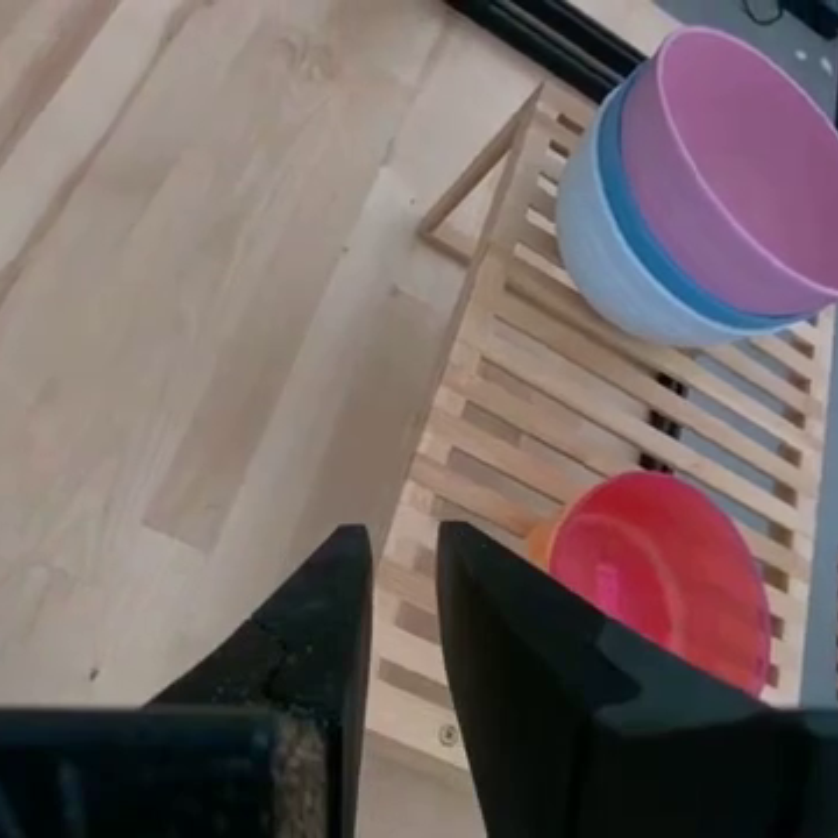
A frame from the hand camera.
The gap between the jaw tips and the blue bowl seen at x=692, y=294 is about 29.1 cm.
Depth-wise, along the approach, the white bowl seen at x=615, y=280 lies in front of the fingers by 27.0 cm.
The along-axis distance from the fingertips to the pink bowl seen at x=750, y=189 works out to 31.2 cm.
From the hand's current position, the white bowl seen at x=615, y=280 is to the right.
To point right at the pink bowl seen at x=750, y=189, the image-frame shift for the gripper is up.
